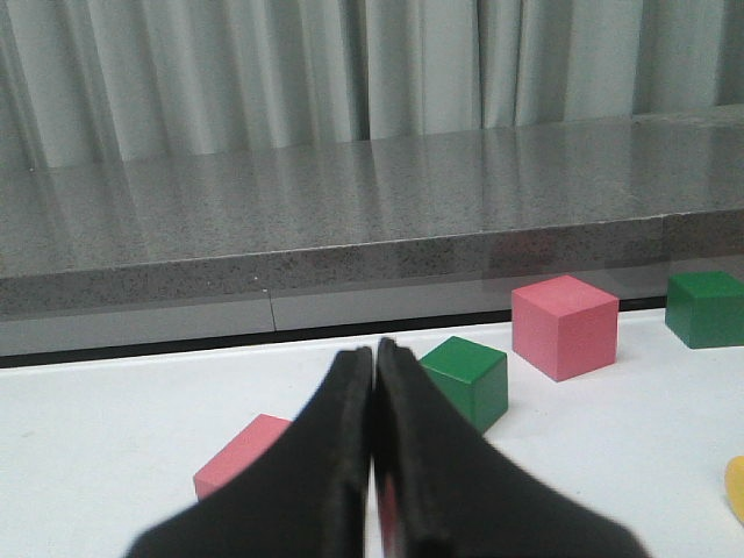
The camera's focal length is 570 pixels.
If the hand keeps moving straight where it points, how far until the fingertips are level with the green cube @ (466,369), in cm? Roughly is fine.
25
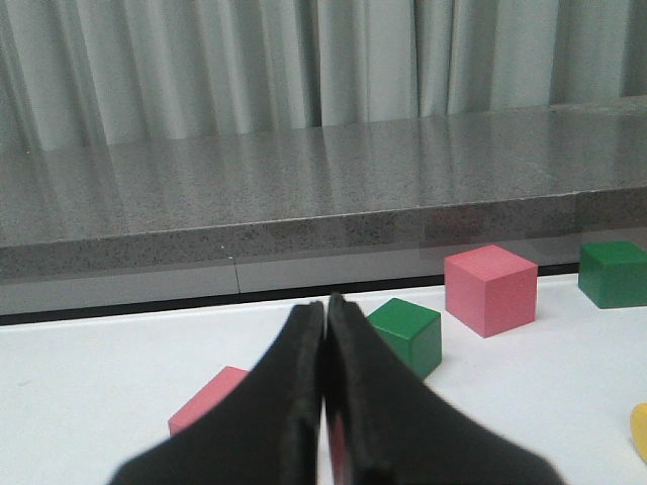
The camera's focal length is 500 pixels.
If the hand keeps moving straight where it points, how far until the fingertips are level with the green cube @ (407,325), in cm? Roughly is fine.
25
